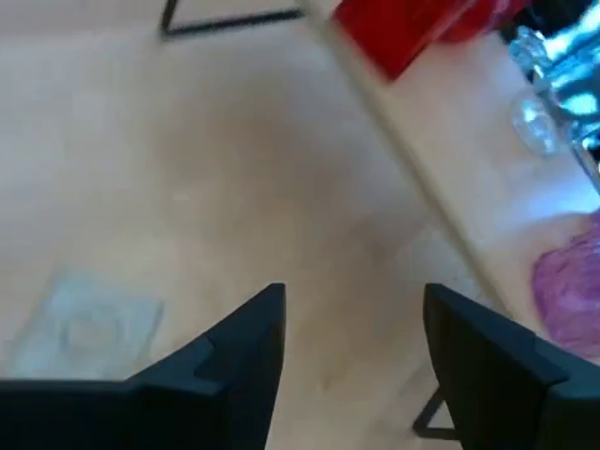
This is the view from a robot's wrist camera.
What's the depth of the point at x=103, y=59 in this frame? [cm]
31.8
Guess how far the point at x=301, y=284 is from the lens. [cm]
33.9
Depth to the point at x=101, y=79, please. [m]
0.312
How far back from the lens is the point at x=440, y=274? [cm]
42.7
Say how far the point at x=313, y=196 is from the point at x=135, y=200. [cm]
15.4
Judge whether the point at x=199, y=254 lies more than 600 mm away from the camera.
no
